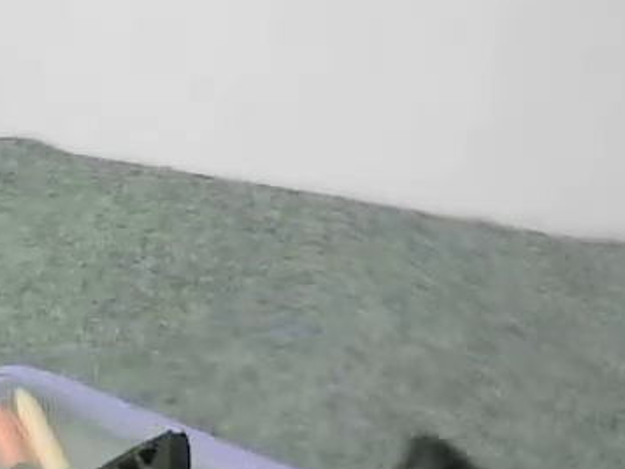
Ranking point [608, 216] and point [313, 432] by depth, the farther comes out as point [608, 216].
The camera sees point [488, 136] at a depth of 481 mm.
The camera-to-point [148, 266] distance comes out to 461 mm.
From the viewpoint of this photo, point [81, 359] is 398 mm away.
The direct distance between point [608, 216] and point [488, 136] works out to 88 mm.
